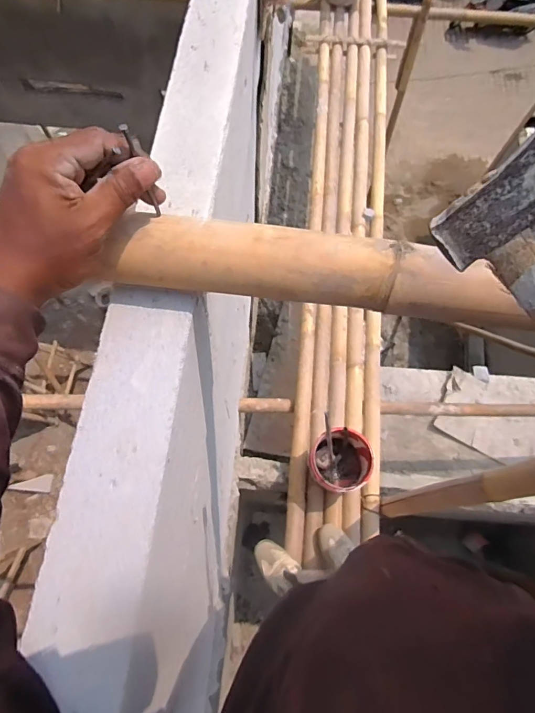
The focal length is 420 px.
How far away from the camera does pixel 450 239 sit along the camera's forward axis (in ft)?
0.732

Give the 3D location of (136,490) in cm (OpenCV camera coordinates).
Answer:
(-9.8, 10.1, 31.4)

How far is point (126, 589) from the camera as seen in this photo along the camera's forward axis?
290 mm

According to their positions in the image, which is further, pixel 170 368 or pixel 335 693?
pixel 170 368

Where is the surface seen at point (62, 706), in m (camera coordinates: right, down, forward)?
(-0.130, 0.222, 0.265)

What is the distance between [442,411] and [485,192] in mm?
1494

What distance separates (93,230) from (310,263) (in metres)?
0.157

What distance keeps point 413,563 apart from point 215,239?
339 mm

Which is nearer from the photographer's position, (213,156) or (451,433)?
(213,156)

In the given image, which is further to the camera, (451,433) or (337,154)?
(451,433)

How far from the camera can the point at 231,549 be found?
142.6 centimetres

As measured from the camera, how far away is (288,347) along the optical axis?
7.183 feet

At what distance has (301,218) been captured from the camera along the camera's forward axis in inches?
95.97

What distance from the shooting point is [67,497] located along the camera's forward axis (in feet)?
1.017

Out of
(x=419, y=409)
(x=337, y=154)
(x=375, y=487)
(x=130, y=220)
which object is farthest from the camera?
(x=337, y=154)

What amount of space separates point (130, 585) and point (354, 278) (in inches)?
10.83

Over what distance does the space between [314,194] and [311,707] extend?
1774 mm

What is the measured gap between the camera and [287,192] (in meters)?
2.487

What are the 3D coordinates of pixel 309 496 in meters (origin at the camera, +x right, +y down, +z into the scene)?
(0.138, 0.459, 1.366)

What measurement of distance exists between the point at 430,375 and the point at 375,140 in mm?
1140

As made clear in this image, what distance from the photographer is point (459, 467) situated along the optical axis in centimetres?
202.5

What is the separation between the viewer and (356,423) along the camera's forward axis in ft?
4.797

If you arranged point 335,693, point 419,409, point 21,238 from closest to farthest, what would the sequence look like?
point 335,693 < point 21,238 < point 419,409
